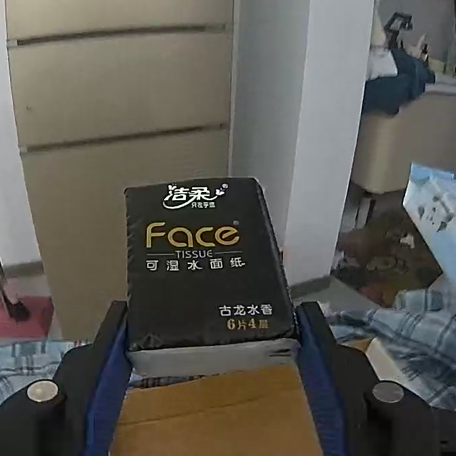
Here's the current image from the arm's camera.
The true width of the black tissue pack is 4.6 cm.
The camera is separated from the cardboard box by 30.2 cm.
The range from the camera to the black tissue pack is 12.3 cm.
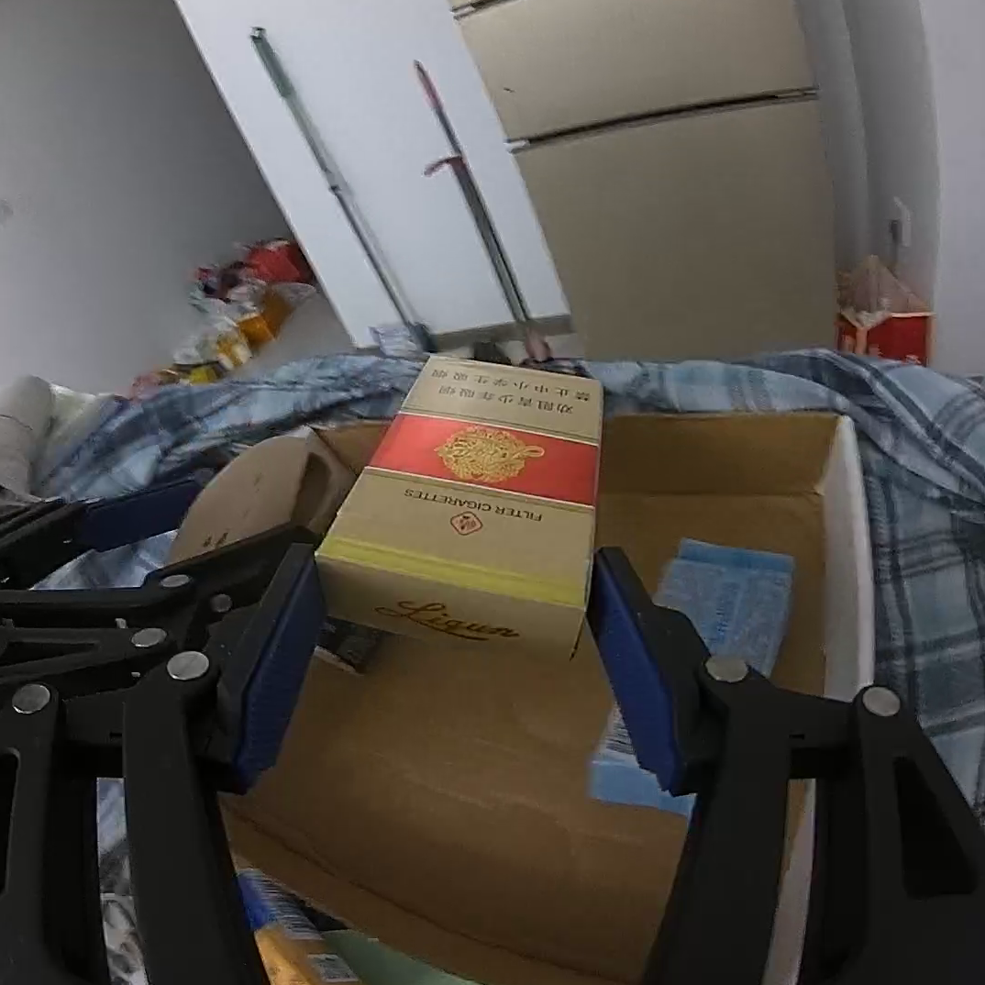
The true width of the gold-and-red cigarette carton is 5.6 cm.
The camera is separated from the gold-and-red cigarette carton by 12.6 cm.
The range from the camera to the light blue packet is 14.7 cm.
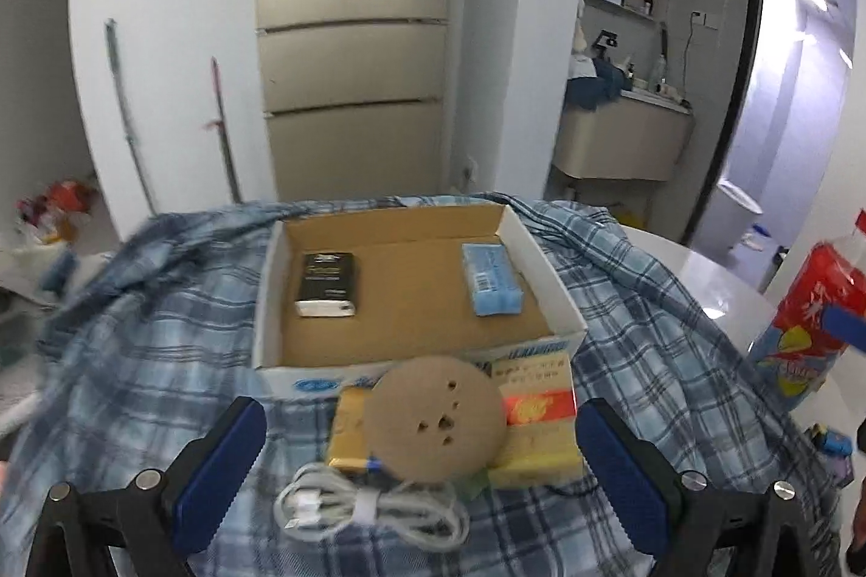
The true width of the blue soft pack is 4.6 cm.
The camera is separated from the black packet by 31.8 cm.
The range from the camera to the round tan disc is 20.3 cm.
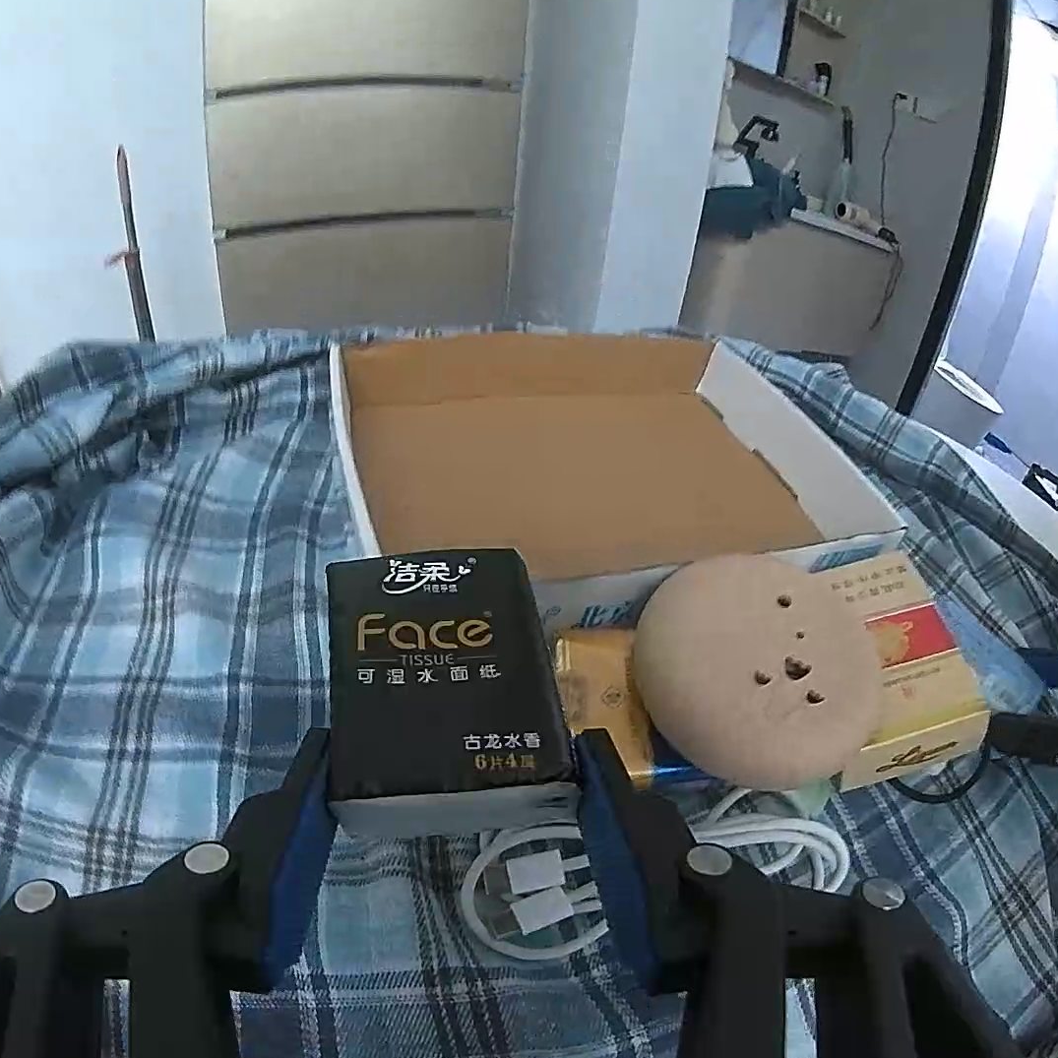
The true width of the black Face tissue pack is 4.6 cm.
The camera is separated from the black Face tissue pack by 12.3 cm.
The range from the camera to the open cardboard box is 29.6 cm.
